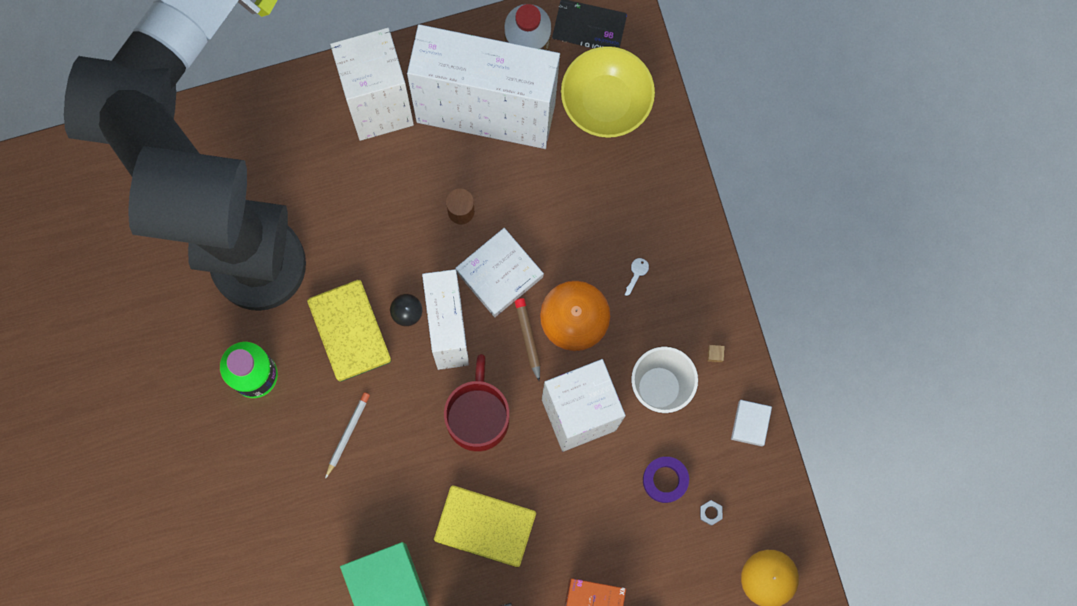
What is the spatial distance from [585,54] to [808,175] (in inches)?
30.43

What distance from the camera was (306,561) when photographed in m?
2.260

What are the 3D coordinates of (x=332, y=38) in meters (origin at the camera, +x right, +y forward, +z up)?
(-0.330, 3.019, 0.425)

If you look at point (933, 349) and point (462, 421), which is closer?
point (462, 421)

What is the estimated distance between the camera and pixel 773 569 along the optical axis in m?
2.206

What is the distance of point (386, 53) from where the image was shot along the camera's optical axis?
2.157 meters

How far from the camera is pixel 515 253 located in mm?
2294

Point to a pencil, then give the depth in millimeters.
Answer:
(348,432), 2277 millimeters

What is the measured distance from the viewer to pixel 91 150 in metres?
2.334

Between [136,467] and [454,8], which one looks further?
[454,8]

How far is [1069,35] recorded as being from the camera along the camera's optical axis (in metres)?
3.038

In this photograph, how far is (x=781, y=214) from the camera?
9.796ft

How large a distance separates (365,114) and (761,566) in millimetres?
709

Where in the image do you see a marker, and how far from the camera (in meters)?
(528, 337), 2.294 meters

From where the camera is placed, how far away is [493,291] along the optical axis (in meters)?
2.286

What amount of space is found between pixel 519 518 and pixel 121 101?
695mm

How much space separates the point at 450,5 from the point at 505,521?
3.568 ft

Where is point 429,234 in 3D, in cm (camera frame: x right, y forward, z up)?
(-13.4, 232.4, 8.4)

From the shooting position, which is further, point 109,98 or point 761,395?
point 761,395
